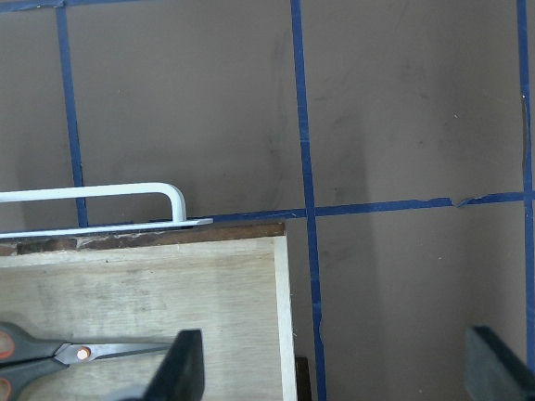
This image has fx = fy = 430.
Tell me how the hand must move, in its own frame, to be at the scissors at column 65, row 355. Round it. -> The gripper should go 20 centimeters to the left, 10 centimeters down and 18 centimeters forward.
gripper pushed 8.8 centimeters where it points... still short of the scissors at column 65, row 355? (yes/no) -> Yes
